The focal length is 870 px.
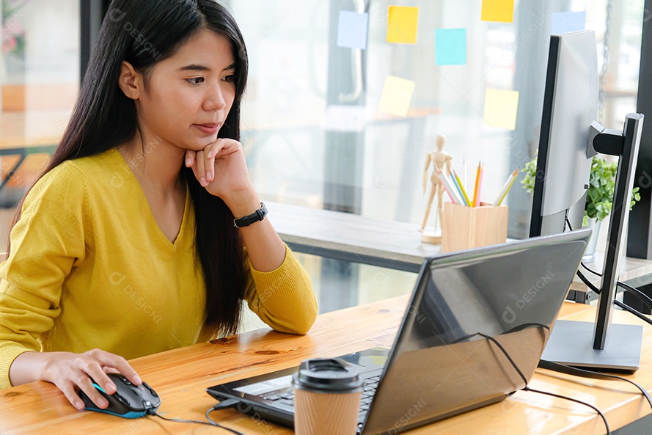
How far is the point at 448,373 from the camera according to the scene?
0.93m

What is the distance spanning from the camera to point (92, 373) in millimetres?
1010

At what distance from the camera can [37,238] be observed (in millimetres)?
1265

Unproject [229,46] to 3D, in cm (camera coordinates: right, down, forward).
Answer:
(-16, -28, 144)

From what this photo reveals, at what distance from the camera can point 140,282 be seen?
1.36 m

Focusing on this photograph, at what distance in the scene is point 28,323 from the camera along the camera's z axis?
1240 millimetres

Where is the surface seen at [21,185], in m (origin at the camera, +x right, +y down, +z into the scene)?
(-0.92, -0.10, 2.65)

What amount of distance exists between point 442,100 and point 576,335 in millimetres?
1325

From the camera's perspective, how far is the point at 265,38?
9.52 feet

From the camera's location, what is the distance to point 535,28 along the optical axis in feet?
7.72

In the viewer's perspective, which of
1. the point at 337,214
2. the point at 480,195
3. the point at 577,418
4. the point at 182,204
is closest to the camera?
the point at 577,418

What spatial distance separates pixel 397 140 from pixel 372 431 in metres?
1.87

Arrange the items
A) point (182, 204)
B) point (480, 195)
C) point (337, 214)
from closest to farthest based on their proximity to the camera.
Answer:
point (182, 204)
point (480, 195)
point (337, 214)

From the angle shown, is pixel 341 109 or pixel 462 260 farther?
pixel 341 109

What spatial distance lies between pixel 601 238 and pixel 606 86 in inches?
15.2

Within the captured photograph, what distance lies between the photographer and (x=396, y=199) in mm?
2746

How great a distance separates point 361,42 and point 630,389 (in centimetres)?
176

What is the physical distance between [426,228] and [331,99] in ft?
2.28

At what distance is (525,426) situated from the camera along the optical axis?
0.99 metres

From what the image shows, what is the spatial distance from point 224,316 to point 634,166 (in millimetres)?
710

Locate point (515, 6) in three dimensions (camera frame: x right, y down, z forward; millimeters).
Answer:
(513, -572, 2366)

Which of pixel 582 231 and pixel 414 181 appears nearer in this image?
pixel 582 231

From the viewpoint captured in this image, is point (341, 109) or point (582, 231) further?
point (341, 109)
